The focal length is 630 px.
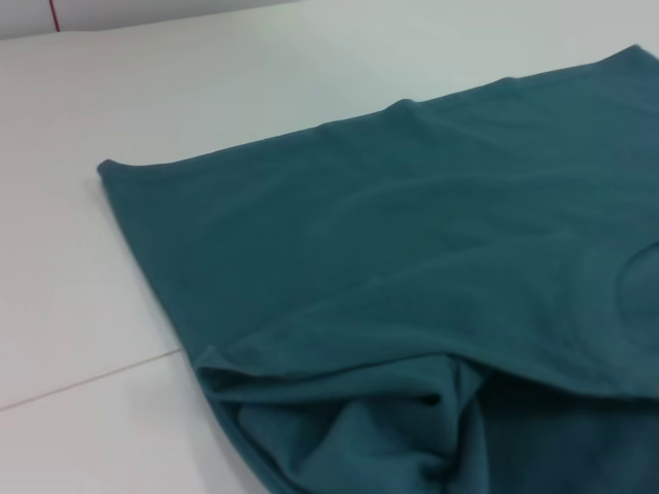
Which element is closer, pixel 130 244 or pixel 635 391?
pixel 635 391

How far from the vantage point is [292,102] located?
575 mm

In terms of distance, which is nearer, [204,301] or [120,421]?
[120,421]

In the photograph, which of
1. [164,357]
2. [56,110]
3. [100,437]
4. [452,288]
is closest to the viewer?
[100,437]

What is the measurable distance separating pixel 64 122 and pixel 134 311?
0.277 meters

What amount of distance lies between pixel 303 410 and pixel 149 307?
0.376 ft

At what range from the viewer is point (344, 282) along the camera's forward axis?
0.357 meters

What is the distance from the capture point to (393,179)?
45.1 cm

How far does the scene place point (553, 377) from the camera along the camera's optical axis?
29.5 centimetres

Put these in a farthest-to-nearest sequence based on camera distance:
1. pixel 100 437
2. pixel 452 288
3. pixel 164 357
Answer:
pixel 452 288, pixel 164 357, pixel 100 437

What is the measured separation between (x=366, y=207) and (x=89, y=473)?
9.35 inches

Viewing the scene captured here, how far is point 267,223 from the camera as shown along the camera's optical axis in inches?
16.01

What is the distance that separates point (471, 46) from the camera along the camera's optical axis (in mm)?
686

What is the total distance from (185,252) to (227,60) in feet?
1.160

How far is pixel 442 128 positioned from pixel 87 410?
1.156 feet

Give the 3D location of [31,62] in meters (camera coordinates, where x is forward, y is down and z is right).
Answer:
(0.673, -0.201, -0.310)

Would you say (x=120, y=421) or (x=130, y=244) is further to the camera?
(x=130, y=244)

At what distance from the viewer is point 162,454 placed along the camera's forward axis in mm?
268

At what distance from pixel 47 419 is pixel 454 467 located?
0.590 feet

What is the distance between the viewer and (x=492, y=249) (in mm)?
380

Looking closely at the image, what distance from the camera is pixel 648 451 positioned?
0.855 ft

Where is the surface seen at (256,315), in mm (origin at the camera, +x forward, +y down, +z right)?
(335, 34, -35)

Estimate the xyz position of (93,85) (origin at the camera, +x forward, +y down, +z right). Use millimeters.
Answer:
(617, -161, -224)
